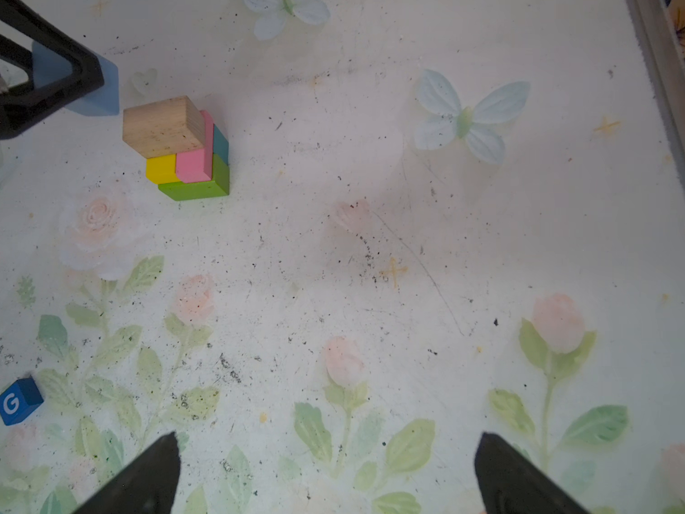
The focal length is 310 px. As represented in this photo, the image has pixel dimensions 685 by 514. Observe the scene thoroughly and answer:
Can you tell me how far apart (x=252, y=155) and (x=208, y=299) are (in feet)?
0.487

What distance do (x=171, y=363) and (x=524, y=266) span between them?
1.114ft

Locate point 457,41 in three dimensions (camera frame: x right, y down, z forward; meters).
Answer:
(0.117, -0.205, 0.333)

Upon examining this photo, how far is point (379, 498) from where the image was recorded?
0.246 m

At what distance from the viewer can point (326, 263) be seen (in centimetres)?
29.4

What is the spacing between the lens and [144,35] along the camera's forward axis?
1.240 ft

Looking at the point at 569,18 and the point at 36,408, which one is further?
the point at 569,18

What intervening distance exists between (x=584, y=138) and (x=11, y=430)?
2.041ft

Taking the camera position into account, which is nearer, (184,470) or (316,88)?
(184,470)

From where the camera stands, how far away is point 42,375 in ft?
0.970

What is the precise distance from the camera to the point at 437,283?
0.280 metres

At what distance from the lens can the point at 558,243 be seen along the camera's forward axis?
0.279 metres

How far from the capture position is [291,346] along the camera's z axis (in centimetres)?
27.9

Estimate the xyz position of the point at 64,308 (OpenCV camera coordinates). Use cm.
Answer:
(-29.8, 5.2, 30.9)

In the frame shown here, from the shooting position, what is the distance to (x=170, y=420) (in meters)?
0.274

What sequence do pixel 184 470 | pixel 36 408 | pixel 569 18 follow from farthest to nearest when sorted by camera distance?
pixel 569 18 → pixel 36 408 → pixel 184 470

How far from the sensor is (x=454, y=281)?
10.99 inches

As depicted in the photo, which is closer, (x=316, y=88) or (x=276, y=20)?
(x=316, y=88)

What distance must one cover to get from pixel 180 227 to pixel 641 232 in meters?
0.429

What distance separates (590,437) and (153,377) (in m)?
0.385

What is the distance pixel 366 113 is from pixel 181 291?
254 millimetres

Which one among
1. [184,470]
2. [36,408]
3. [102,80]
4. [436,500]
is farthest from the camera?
[36,408]

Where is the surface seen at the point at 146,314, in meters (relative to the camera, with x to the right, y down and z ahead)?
(-0.201, 0.056, 0.299)
